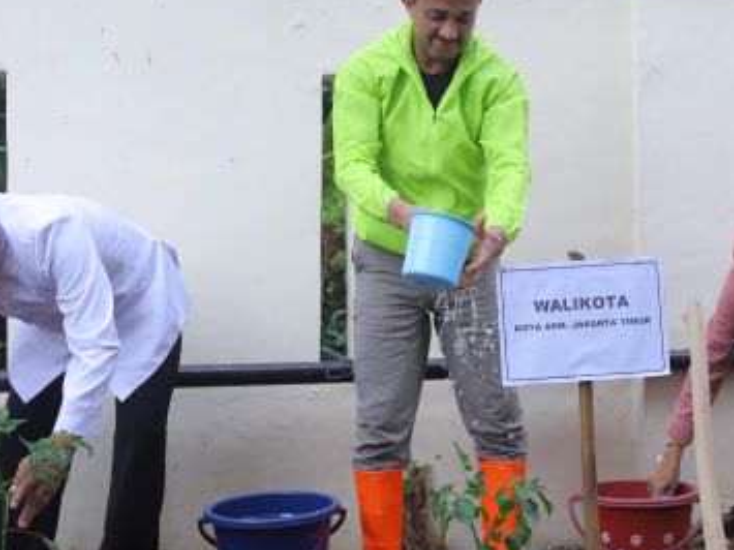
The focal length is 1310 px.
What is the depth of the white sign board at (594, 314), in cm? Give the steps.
Endpoints: (498, 322), (664, 322)
Real size ~ 37.1 cm
Size in pixels = 664 - 498 = 166 px
Distance from the camera = focal length * real size / size in pixels = 1310 * 37.1 / 166 = 292.8 cm
